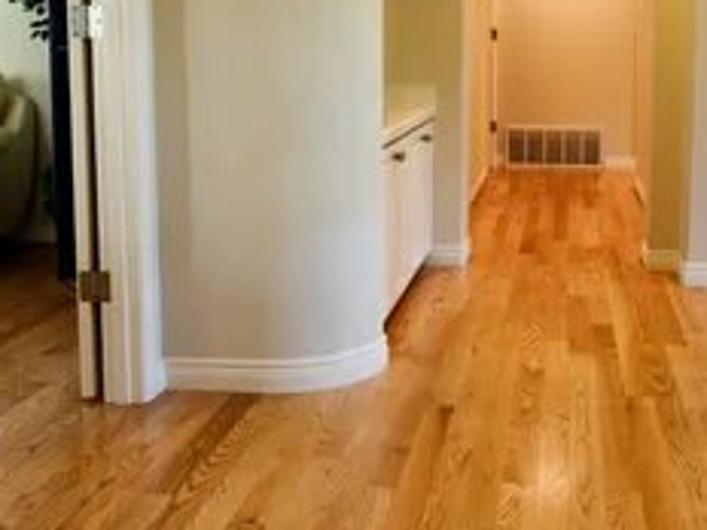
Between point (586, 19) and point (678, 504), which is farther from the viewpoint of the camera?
point (586, 19)

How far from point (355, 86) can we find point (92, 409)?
1.09m

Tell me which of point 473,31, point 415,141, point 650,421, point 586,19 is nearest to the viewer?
point 650,421

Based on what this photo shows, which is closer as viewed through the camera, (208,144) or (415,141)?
(208,144)

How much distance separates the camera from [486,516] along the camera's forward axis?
2.17 m

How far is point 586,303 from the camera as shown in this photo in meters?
3.89

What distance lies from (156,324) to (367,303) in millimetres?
578

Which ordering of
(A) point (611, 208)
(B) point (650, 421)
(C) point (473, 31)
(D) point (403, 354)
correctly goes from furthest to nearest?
(A) point (611, 208) → (C) point (473, 31) → (D) point (403, 354) → (B) point (650, 421)

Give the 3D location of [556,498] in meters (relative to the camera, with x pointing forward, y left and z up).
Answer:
(2.24, -0.43, -0.49)

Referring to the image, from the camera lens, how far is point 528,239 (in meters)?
5.19

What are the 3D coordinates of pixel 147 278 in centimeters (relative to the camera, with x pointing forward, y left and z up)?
(291, 54, -3)

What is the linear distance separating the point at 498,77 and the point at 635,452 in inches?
232

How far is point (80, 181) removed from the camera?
2.83 m

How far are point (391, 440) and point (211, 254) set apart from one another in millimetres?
729

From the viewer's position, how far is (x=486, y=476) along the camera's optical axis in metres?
2.36

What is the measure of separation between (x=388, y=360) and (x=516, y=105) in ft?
17.7

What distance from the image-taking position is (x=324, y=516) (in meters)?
2.21

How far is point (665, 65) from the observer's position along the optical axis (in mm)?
4354

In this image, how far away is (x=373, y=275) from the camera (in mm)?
3080

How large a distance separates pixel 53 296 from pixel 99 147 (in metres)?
1.46

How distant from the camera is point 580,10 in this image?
313 inches

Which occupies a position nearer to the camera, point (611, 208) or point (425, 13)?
point (425, 13)

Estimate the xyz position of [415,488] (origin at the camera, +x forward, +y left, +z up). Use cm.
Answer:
(232, -14, -48)
